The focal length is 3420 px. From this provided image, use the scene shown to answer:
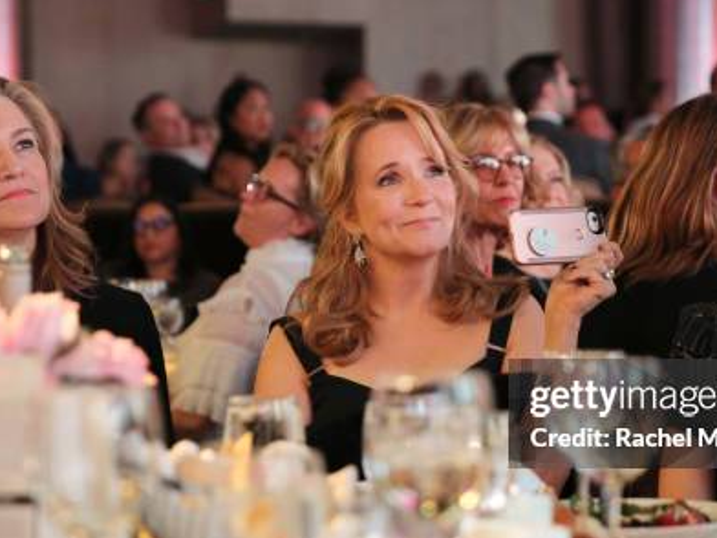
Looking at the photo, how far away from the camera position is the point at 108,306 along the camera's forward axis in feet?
20.4

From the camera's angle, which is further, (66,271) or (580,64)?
(580,64)

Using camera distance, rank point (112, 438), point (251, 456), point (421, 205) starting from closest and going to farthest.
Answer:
point (112, 438) → point (251, 456) → point (421, 205)

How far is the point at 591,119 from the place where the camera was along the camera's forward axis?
16.7 metres

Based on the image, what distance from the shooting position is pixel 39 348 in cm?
332

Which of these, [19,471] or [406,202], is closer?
[19,471]

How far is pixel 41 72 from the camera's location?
2281cm

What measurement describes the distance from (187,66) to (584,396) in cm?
1953

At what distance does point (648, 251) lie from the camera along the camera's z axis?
6956 millimetres

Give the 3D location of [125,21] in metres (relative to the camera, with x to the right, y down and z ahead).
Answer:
(-1.56, -1.66, 22.90)

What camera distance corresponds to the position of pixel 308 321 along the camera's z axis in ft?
19.7

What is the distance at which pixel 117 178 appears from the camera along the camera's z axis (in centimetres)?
1813

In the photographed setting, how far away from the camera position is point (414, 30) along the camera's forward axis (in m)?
22.3

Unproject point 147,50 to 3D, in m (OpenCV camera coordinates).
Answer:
(-1.42, -1.47, 23.00)

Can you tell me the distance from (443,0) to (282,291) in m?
14.2

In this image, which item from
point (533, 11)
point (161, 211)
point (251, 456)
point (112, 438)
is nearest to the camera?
point (112, 438)

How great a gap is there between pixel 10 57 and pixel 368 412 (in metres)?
15.2

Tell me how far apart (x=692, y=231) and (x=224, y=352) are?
1.40 meters

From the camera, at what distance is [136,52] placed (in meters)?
23.0

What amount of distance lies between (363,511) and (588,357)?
0.63m

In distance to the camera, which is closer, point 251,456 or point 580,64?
point 251,456

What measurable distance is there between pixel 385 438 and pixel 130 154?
15.1 metres

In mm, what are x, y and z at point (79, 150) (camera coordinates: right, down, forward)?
(-1871, -791, 22947)
